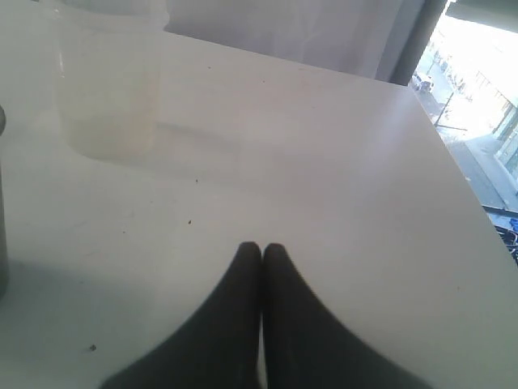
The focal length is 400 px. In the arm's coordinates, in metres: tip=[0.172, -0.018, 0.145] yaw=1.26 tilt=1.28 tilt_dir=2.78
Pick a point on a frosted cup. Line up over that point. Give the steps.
Frosted cup: pixel (108, 81)
Where the gripper would land: below the image
Error right in the image ≈ -0.115 m
Error up in the image ≈ 0.236 m
Image right, in the arm's axes = (cos(yaw), sin(yaw)) = (cos(1.26), sin(1.26)) = (0.306, 0.952)
Image up, in the arm's axes = (-sin(yaw), cos(yaw)) = (-0.952, 0.306)
Move = error right · image right + error up · image up = -0.115 · (0.306, 0.952) + 0.236 · (-0.952, 0.306) = (-0.260, -0.037) m
New position = tip + move = (0.172, -0.018) + (-0.260, -0.037) = (-0.088, -0.055) m
Distance to move = √((-0.260)² + (-0.037)²) = 0.263 m
Lined up already (within 0.02 m)? 0.263 ≥ 0.02, so no
